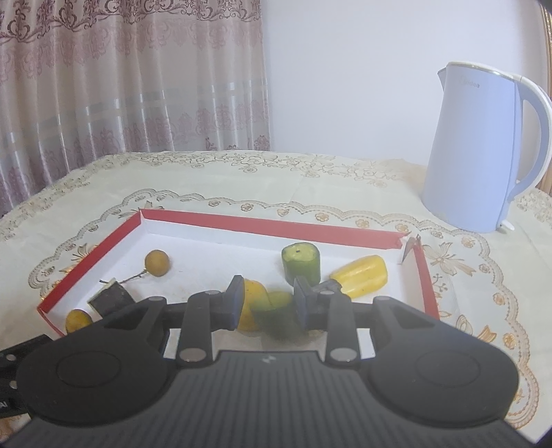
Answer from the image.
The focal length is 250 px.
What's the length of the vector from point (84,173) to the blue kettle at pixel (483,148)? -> Approximately 86.0cm
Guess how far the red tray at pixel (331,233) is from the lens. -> Approximately 24.8cm
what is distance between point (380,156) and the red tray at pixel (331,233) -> Approximately 94.4cm
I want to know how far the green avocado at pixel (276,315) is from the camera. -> Approximately 16.2cm
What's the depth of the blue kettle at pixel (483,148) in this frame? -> Approximately 23.7cm
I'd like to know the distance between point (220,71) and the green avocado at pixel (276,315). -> Approximately 119.0cm
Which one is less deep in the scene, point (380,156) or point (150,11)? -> Point (150,11)
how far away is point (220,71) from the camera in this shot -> Approximately 105.6cm
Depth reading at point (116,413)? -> Approximately 3.3cm
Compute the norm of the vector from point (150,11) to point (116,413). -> Approximately 114.4cm
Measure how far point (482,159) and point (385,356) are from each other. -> Approximately 33.5cm
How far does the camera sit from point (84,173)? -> Approximately 57.6cm
